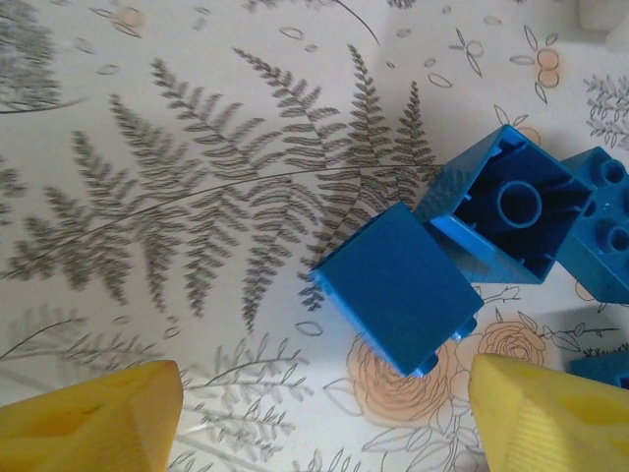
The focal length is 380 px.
lens-to-table at pixel (147, 197) distance: 132 millimetres
lens-to-spot at pixel (329, 159) distance: 141 millimetres
lens-to-spot at pixel (604, 189) distance: 129 millimetres
lens-to-spot at pixel (439, 410) distance: 135 millimetres
